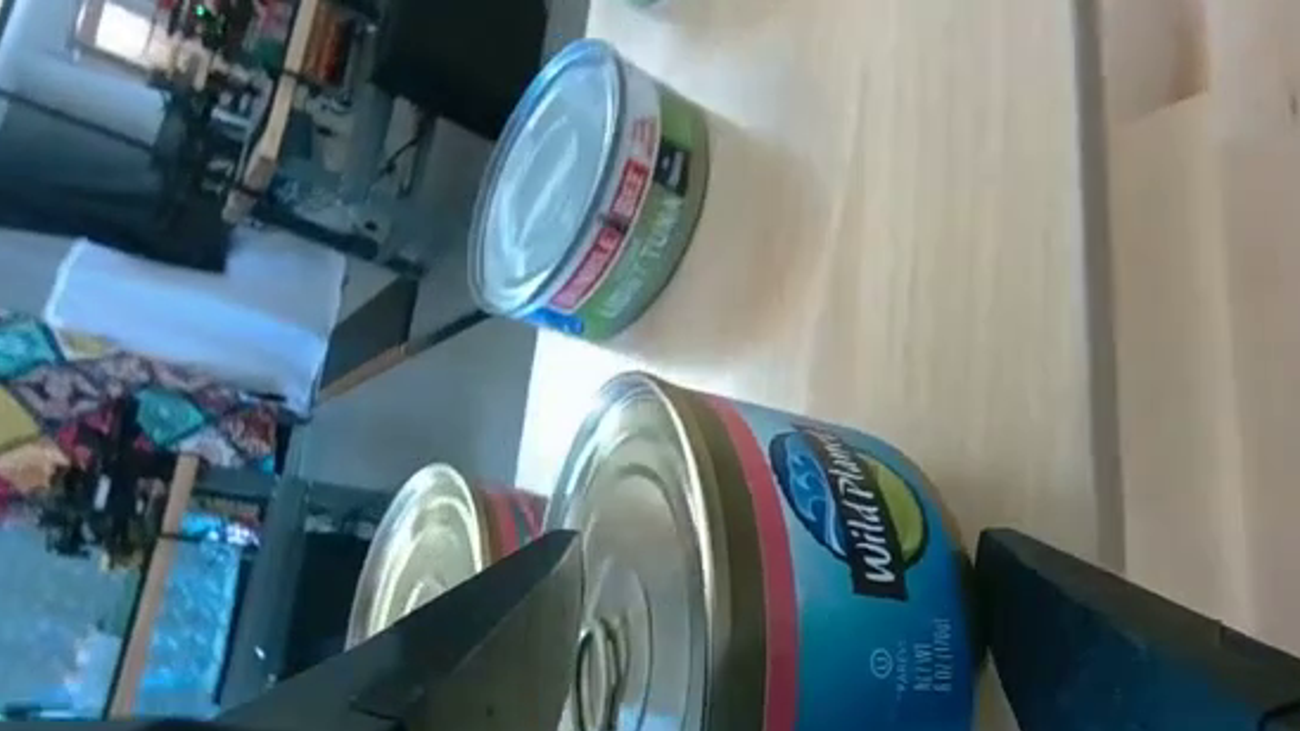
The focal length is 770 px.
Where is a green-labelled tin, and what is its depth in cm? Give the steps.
Pixel: (589, 202)
Edges: (534, 321), (649, 73)
Size in pixels = √((649 - 534)² + (321 - 73)²) = 273 px
True size ≈ 7.8 cm
Depth = focal length · true size / size in pixels = 770 · 7.8 / 273 = 22.0 cm
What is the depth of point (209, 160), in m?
3.340
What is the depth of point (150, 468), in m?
2.451
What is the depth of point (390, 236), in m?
3.471
